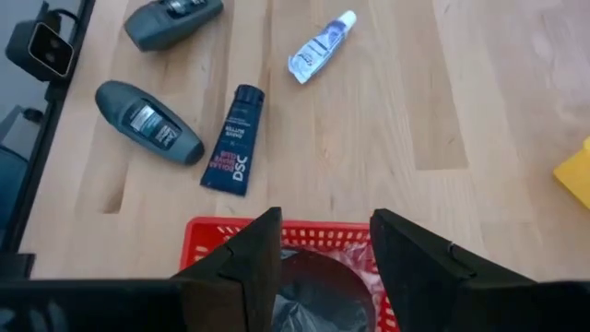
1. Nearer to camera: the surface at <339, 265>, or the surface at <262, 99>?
surface at <339, 265>
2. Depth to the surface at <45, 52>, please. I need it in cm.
31.1
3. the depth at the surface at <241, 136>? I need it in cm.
28.0
